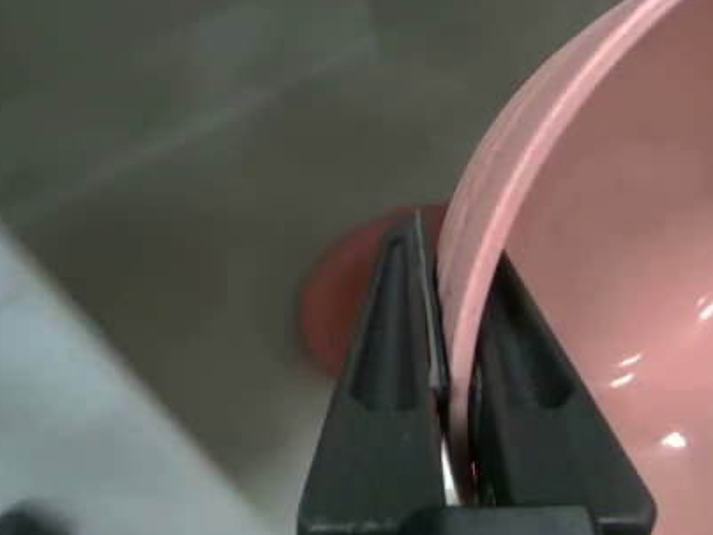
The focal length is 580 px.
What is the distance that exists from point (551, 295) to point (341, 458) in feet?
0.270

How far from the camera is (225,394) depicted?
37.7 cm

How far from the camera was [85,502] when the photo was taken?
6.52 inches

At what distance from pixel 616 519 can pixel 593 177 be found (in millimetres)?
81

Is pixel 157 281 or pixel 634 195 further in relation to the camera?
pixel 157 281

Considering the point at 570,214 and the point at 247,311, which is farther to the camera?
the point at 247,311

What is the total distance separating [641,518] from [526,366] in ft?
0.084

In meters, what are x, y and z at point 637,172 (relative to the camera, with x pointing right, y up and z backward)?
(0.063, 0.021, -0.125)

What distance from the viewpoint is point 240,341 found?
0.408 metres

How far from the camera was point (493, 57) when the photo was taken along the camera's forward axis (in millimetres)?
513

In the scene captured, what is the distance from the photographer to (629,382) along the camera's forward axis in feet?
0.475

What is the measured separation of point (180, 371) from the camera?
39.5cm

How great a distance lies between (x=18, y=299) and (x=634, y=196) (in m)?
0.139

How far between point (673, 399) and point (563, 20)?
14.15 inches

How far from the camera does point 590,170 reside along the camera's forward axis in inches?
4.76

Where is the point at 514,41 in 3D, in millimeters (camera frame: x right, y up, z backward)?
(134, 192, -479)

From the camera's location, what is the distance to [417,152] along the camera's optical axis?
51.5 centimetres

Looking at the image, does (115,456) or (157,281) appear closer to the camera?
(115,456)

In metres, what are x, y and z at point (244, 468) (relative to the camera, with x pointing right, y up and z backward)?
(-0.064, -0.116, -0.336)

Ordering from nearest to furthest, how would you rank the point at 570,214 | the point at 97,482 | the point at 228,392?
the point at 570,214 → the point at 97,482 → the point at 228,392

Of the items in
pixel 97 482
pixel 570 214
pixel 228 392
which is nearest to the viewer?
pixel 570 214

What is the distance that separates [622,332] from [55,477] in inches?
5.95

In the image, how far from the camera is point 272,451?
1.123 ft
